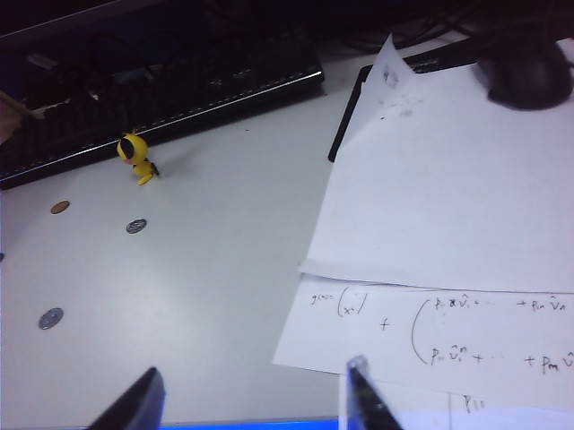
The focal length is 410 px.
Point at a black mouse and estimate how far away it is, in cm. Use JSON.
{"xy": [525, 75], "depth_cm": 35.3}
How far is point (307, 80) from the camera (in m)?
0.46
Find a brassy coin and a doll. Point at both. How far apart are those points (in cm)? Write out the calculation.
Brassy coin: at (59, 206), depth ≈ 44.4 cm
Doll: at (135, 157), depth ≈ 41.5 cm
Gap across the image ≈ 10.6 cm
Depth gap = 44.4 - 41.5 = 2.9 cm
Straight-line distance = sqrt(gap across the image^2 + depth gap^2) = sqrt(10.6^2 + 2.9^2) = 11.0 cm
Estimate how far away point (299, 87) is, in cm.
47.0
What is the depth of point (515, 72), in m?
0.36
